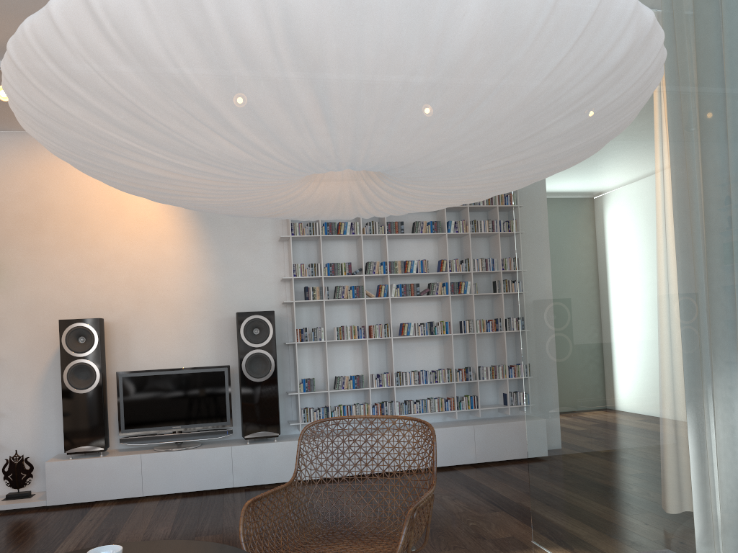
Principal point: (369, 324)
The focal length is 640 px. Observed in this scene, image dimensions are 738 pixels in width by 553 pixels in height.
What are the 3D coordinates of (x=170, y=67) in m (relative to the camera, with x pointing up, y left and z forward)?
(0.40, 0.31, 1.00)

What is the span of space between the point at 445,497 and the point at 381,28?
3.68 metres

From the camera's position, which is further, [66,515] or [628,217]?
[66,515]

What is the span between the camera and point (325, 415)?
5.05 meters

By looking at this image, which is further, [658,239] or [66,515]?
[66,515]

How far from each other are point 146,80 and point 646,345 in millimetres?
1901

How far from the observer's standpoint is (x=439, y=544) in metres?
3.28

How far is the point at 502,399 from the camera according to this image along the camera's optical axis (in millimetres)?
5489

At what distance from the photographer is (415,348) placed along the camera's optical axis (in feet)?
17.9

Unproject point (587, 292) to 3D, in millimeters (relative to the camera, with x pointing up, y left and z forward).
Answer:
(131, -906, 2641)

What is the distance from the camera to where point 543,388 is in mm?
3052

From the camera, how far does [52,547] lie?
358cm

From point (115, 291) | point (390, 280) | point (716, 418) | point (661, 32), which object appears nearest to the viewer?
point (661, 32)

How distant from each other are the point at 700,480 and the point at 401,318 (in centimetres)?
351

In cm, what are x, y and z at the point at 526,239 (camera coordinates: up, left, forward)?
(42, -78, 315)

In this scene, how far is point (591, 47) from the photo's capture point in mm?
1074

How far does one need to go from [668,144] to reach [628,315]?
2.03 ft

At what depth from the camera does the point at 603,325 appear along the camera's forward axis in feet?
8.33

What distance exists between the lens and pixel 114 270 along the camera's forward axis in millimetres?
4953

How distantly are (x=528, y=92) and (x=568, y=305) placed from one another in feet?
5.94

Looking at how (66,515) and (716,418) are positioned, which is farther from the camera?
(66,515)

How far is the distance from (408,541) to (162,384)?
3.01m

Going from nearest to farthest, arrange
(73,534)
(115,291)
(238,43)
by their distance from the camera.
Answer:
1. (238,43)
2. (73,534)
3. (115,291)
